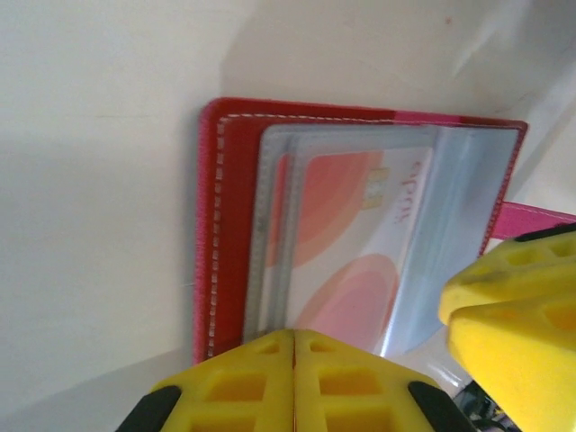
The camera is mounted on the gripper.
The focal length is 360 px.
the spot at column 241, row 160 camera distance: 70 mm
the spot at column 192, row 47 camera distance: 62 mm
the spot at column 33, row 337 camera distance: 62 mm
the spot at column 483, row 265 camera distance: 119 mm
the spot at column 204, row 393 camera distance: 63 mm
the spot at column 435, row 332 camera distance: 180 mm
